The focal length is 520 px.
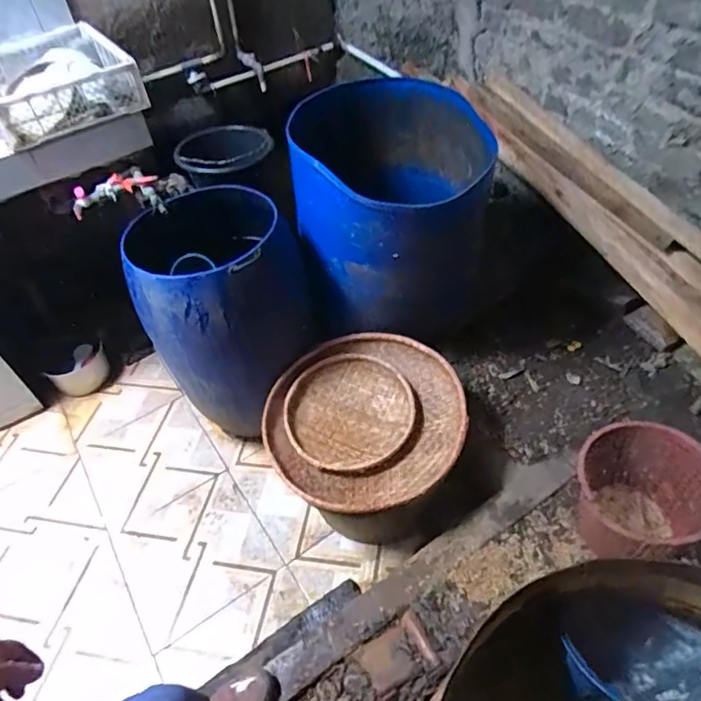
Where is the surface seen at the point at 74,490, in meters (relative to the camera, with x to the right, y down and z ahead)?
(-0.923, 0.469, 1.753)

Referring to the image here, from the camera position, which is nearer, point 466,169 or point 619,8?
point 619,8

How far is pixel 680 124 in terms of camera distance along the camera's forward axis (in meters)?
1.43

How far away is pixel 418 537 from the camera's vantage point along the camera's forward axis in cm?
152.0

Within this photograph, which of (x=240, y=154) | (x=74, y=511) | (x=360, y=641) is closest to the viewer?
(x=360, y=641)

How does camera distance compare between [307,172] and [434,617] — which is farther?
[307,172]

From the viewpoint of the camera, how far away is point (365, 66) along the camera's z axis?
2.37 m

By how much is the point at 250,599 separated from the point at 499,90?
1.91 meters

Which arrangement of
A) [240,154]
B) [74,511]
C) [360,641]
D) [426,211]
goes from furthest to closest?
1. [74,511]
2. [240,154]
3. [426,211]
4. [360,641]

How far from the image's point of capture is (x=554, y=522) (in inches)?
54.10

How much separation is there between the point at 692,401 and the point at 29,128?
6.593 feet

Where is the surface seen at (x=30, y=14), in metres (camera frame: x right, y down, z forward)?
(-0.981, -1.030, 1.623)

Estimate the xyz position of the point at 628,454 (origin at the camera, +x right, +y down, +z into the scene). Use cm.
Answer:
(70.0, 26.2, 131.6)

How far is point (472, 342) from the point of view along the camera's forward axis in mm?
1849

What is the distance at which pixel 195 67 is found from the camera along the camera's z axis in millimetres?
2051

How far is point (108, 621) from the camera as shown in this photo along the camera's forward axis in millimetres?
1458

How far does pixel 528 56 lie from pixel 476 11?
27.7 cm

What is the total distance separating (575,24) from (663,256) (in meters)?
0.74

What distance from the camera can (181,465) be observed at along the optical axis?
179.3 centimetres

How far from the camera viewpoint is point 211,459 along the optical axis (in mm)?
1797

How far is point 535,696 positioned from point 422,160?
154.2 centimetres

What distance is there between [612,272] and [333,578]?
4.375ft
